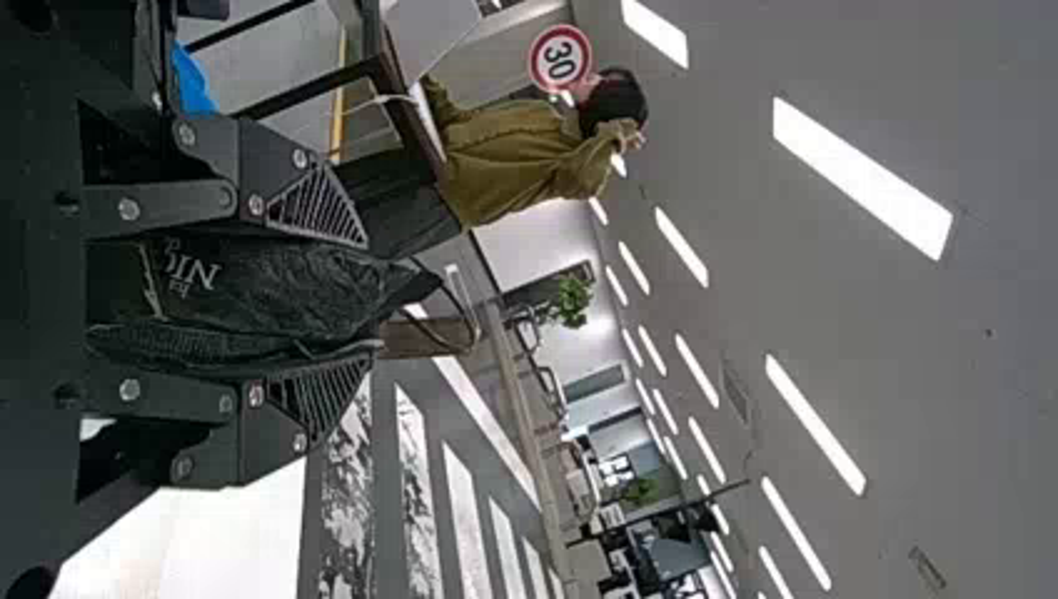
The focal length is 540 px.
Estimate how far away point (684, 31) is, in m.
3.97
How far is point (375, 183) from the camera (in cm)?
158.9
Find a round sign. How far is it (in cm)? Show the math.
Location: (560, 53)
Edge pixels: (530, 58), (590, 58)
Apparent span = 590 - 530 = 60 px
Actual span ~ 43.5 cm
Depth = focal length * actual span / apparent span = 540 * 43.5 / 60 = 391.5 cm
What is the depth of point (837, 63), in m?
2.55
